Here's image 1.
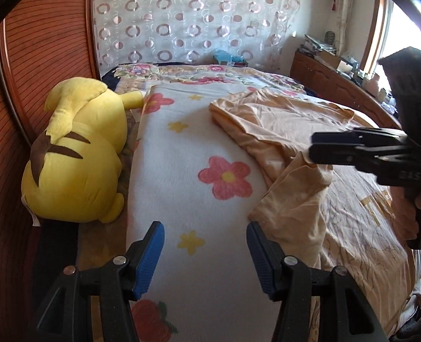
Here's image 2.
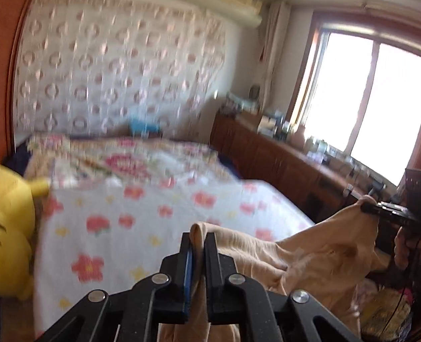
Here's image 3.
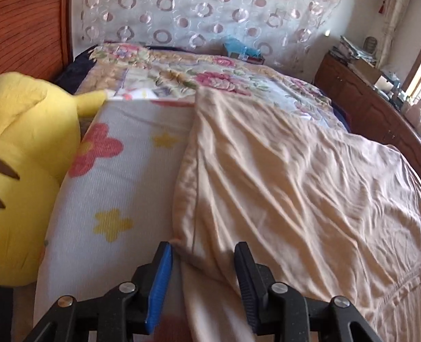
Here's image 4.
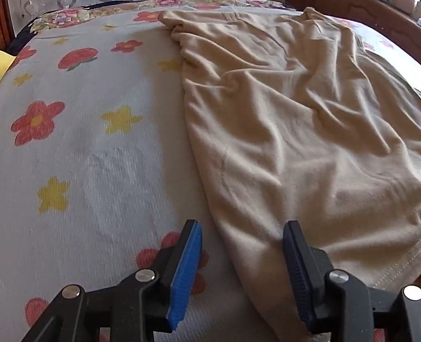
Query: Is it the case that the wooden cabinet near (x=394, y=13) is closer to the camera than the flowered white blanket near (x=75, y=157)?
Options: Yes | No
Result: No
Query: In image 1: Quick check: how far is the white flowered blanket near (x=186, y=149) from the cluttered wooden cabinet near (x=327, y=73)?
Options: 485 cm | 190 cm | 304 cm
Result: 190 cm
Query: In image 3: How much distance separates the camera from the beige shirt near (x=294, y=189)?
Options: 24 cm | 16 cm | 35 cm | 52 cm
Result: 16 cm
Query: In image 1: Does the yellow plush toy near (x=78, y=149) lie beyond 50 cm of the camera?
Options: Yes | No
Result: No
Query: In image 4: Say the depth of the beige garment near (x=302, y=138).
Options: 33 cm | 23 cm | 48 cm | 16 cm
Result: 16 cm
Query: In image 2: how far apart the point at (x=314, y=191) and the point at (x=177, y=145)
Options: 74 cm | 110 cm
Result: 110 cm
